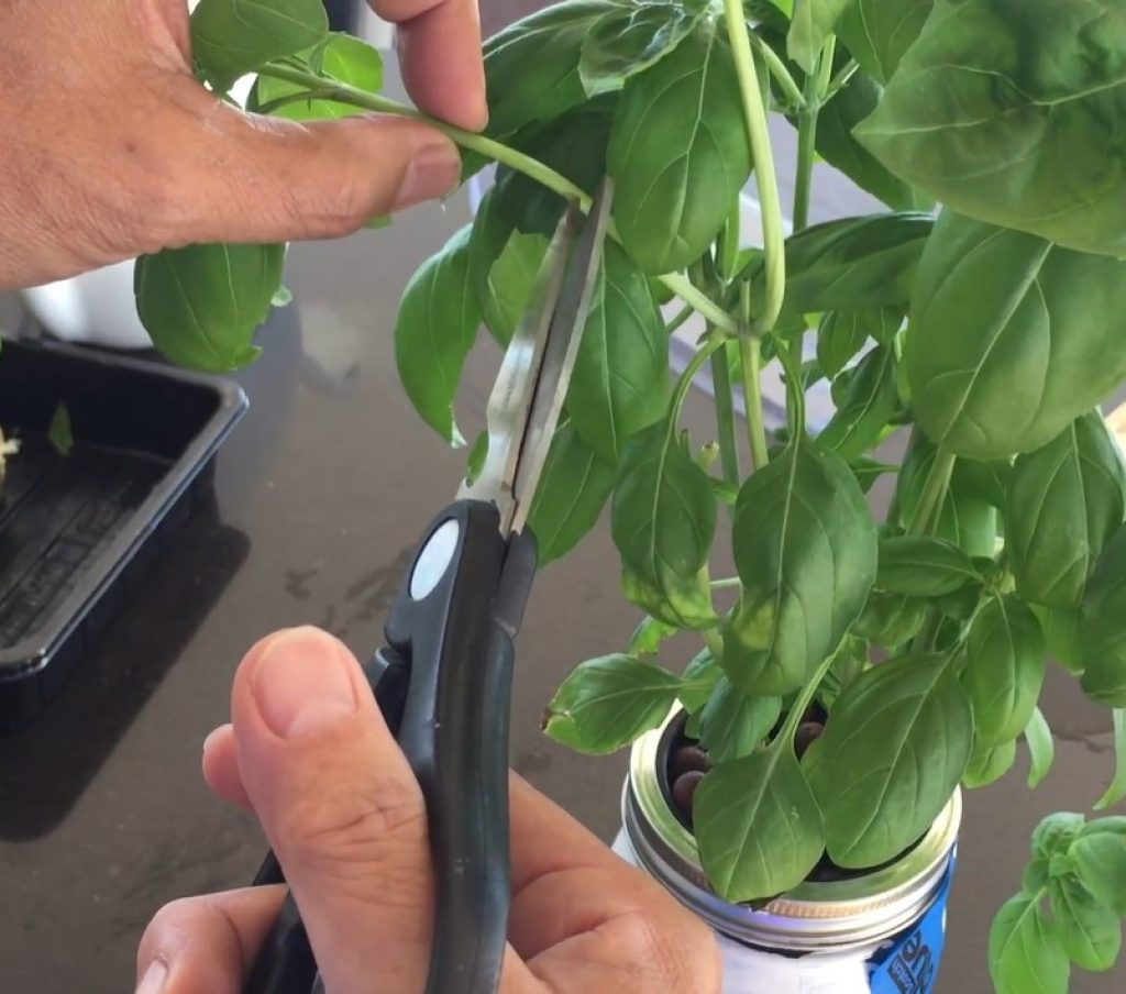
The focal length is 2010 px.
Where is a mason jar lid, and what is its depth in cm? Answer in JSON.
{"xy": [801, 904], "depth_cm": 49.3}
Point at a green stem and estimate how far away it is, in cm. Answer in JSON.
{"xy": [496, 154], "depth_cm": 44.4}
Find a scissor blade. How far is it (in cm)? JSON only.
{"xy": [560, 353], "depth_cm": 46.5}
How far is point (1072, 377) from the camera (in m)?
0.40
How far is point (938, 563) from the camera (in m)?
0.48
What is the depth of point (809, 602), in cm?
45.0
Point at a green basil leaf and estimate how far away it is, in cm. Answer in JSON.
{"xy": [797, 567], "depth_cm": 45.0}
